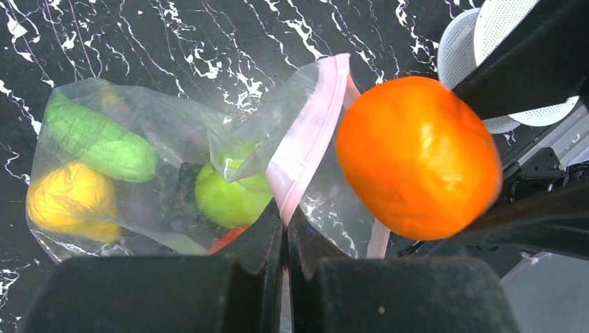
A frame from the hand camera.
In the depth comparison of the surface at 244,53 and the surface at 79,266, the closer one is the surface at 79,266.
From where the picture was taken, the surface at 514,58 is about 143 millimeters away.
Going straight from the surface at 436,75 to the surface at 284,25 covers 237 millimeters.
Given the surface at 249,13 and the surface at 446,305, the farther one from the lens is the surface at 249,13.
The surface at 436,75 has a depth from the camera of 444 millimeters.
